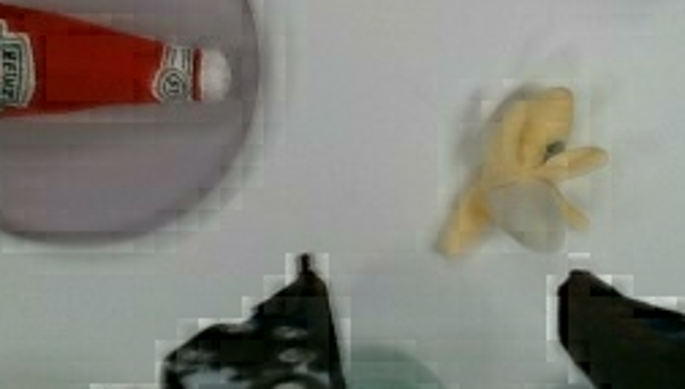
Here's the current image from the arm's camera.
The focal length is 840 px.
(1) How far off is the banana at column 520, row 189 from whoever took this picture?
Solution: Estimated at 56.7 cm.
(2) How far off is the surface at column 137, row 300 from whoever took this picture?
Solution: Estimated at 55.8 cm.
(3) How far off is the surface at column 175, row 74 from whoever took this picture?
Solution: Estimated at 50.9 cm.
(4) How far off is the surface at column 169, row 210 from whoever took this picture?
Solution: Estimated at 55.5 cm.
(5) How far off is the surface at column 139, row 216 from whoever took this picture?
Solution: Estimated at 55.4 cm.
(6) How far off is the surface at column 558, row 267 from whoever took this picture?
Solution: Estimated at 57.8 cm.
